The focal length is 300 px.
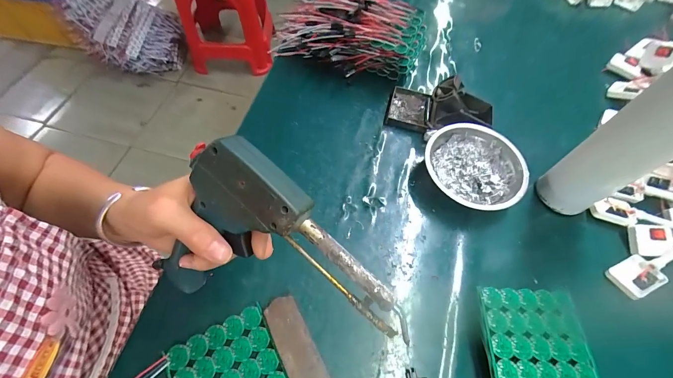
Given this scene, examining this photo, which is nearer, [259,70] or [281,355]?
[281,355]

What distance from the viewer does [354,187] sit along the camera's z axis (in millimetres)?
397

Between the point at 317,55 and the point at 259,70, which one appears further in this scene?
the point at 259,70

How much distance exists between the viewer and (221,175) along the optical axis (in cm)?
21.0

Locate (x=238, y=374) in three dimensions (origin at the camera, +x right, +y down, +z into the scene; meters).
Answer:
(-0.093, 0.177, 0.284)

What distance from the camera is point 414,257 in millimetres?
357

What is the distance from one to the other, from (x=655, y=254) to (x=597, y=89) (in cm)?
29.4

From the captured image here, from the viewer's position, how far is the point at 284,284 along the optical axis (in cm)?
33.0

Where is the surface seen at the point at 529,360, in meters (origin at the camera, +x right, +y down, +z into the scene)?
(0.182, 0.162, 0.281)

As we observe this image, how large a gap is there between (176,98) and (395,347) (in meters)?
1.626

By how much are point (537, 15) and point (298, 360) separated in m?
0.742

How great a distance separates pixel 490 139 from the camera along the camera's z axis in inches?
16.14

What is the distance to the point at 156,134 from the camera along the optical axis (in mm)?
1494

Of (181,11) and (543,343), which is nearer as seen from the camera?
(543,343)

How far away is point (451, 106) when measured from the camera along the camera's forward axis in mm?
407

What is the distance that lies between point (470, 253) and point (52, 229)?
16.14 inches

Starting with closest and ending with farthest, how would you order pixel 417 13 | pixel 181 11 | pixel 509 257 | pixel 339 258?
pixel 339 258 → pixel 509 257 → pixel 417 13 → pixel 181 11

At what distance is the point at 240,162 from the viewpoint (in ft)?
0.657

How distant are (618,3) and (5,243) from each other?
1.012 metres

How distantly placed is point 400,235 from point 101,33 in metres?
1.803

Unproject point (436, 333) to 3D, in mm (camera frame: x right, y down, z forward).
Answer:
(105, 152, 314)

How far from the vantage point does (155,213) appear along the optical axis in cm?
21.3

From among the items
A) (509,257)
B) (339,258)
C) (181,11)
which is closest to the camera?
(339,258)
